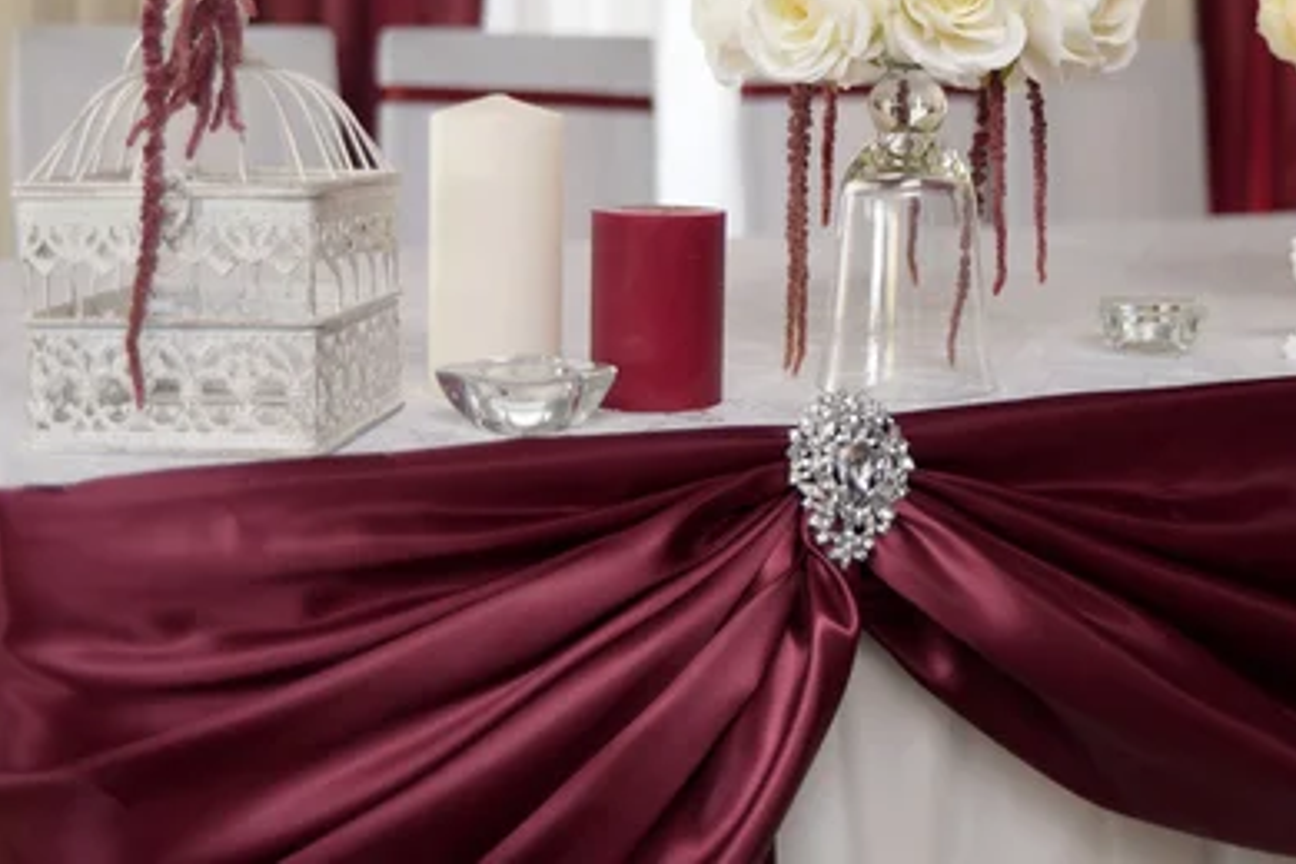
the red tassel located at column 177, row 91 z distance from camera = 5 feet
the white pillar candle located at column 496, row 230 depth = 6 feet
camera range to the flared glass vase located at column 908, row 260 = 6 feet
